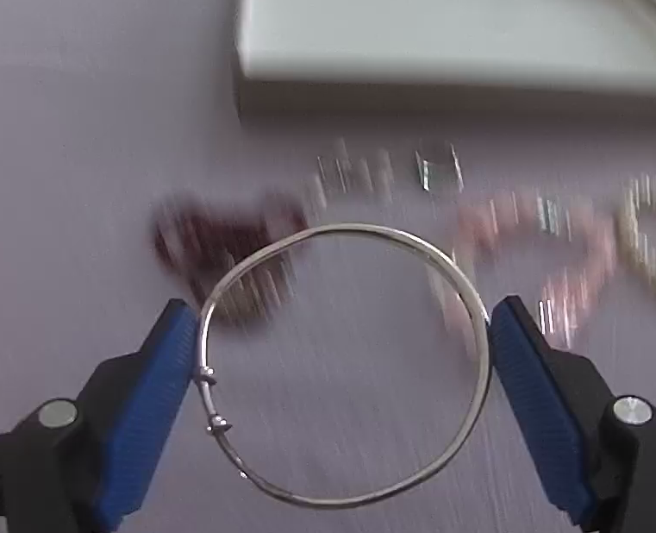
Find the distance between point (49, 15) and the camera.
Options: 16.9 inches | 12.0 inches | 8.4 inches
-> 12.0 inches
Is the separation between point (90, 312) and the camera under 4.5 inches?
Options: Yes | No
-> No
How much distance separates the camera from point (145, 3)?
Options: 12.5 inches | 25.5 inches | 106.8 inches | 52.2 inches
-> 12.5 inches
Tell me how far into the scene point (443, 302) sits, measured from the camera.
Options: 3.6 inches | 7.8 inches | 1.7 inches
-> 7.8 inches
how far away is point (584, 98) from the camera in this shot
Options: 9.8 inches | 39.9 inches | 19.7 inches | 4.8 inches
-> 9.8 inches
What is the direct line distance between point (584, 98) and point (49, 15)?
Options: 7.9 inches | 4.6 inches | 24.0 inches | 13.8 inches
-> 13.8 inches
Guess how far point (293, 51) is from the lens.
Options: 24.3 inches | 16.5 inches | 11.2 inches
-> 11.2 inches
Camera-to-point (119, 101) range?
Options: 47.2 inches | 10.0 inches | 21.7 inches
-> 10.0 inches
